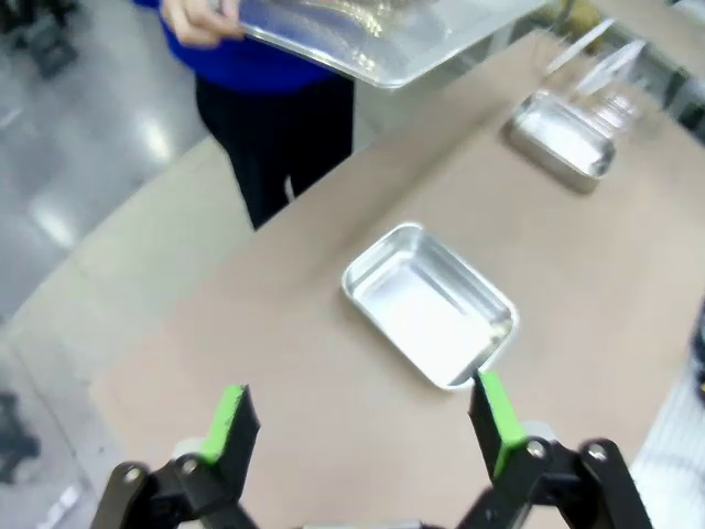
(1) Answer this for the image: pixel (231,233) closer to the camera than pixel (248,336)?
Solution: No
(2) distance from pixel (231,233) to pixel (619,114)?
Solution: 55.6 inches
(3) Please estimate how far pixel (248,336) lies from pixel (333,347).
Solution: 4.1 inches
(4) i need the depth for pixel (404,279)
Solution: 19.9 inches
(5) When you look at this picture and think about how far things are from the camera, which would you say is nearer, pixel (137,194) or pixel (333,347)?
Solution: Pixel (333,347)
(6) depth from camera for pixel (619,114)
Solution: 27.1 inches
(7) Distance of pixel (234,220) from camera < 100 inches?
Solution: Yes
